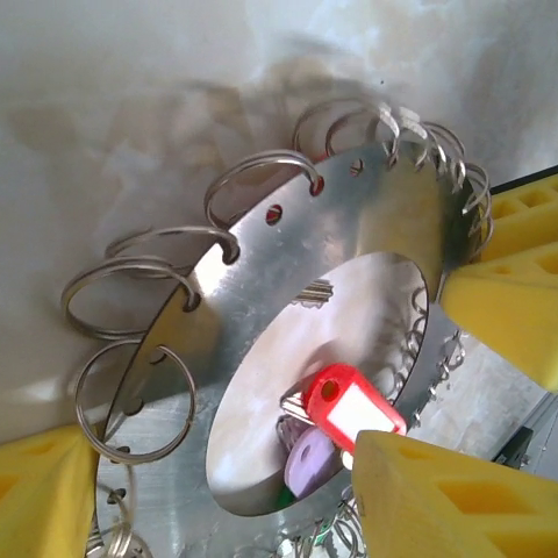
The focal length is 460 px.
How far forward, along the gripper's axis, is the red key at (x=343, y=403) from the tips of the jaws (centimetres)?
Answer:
4.3 cm ahead.
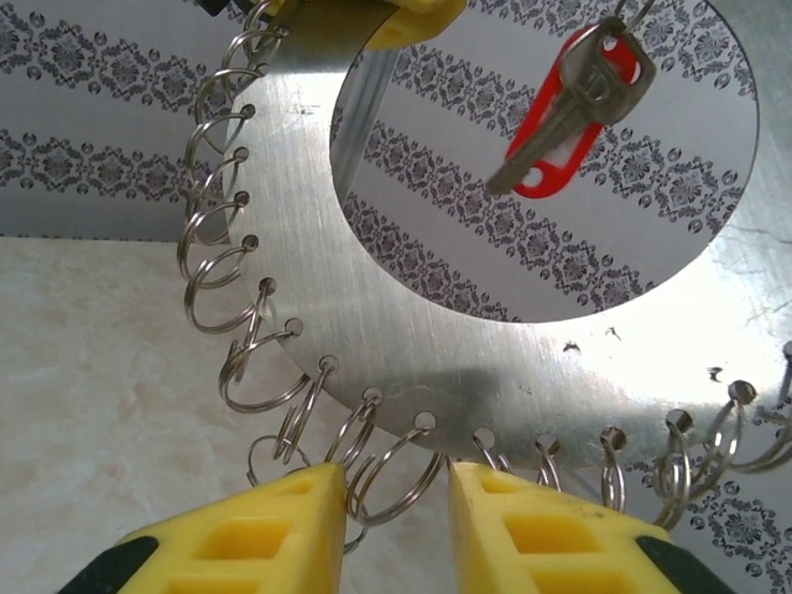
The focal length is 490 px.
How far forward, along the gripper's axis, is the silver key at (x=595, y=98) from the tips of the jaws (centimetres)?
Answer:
6.3 cm ahead.
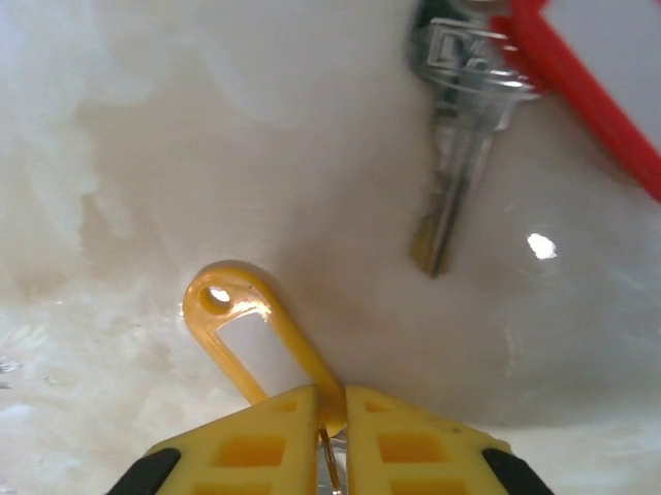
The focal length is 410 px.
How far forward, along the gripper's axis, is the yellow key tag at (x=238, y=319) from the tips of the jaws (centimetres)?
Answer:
0.5 cm ahead.
